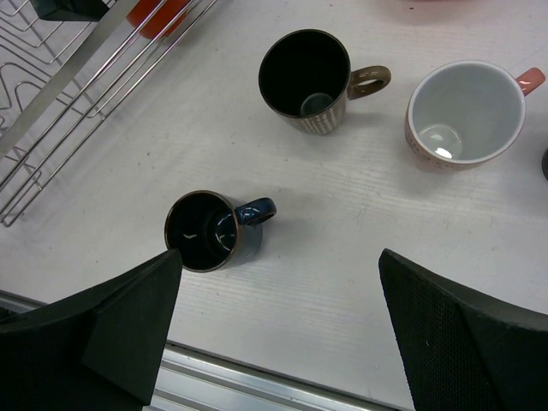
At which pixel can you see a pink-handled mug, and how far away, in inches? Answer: <465, 114>, 9.9 inches
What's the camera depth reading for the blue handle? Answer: about 10.0 inches
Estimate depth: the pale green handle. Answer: not in this picture
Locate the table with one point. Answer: <279, 330>
